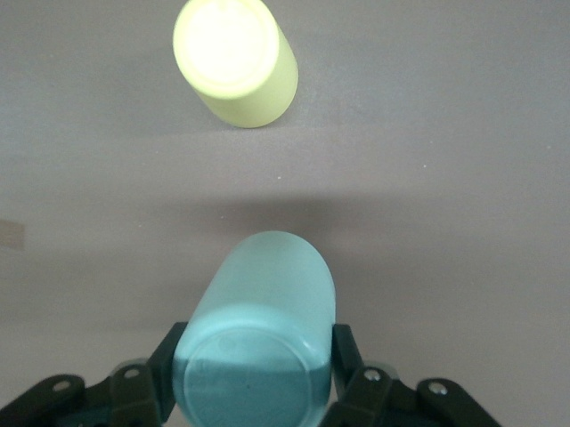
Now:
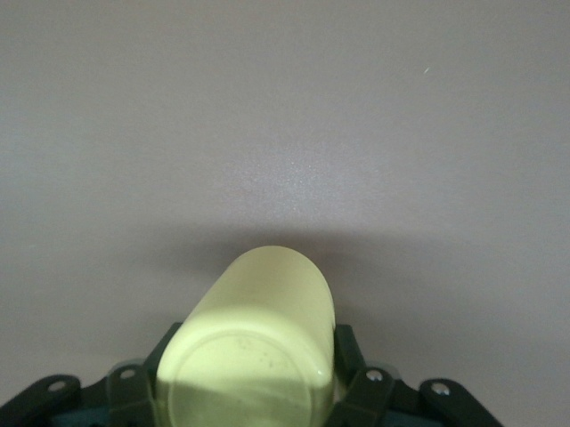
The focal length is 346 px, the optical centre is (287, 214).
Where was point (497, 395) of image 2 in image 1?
[450, 113]
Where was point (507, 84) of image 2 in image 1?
out of view
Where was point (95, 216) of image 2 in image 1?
[101, 19]
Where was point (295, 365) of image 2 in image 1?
moved
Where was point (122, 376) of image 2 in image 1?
on the gripper
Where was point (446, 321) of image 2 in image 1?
[404, 59]
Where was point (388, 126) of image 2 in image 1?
out of view
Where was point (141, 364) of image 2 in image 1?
on the gripper
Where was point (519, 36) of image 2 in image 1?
out of view
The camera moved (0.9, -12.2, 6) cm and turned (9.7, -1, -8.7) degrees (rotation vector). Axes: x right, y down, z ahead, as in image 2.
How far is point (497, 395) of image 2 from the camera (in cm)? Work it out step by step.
Same point in image 1: (450, 113)
Lens distortion: small
Without the rotation = (450, 113) rotated by (-9.7, 1, 8.7) degrees = (462, 199)
Shift in y = 199 - 395 = -196 px
Pixels from centre = 199 - 214 = -15 px
Depth = (focal length * move down - pixels from centre * move ahead) / shift = (346 * (-12.2) - (-15) * 6) / (-196) = (-4221.2 - (-90)) / (-196) = -4131.2 / (-196) = 21.1 cm
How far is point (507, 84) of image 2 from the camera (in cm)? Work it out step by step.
Same point in image 1: out of view, so can't triangulate
Estimated depth ≈ 20.6 cm
